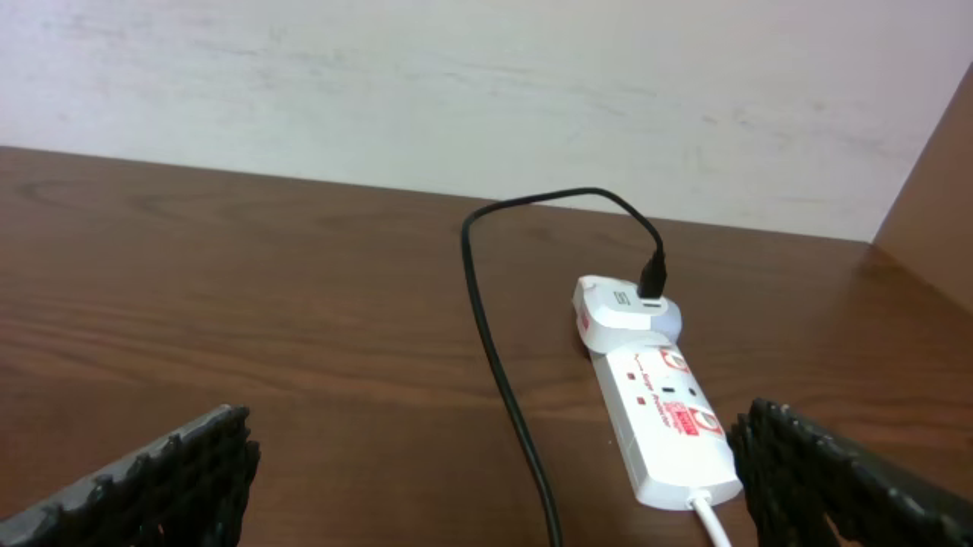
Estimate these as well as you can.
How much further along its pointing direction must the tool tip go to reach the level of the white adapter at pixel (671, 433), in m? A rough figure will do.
Approx. 0.16 meters.
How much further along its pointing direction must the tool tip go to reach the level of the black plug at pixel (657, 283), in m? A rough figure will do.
Approx. 0.27 meters.
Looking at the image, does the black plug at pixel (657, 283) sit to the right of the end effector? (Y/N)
Y.
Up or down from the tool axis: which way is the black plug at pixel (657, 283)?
Down.
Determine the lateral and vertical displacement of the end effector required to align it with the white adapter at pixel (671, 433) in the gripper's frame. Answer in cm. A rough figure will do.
11 centimeters right / 14 centimeters down.
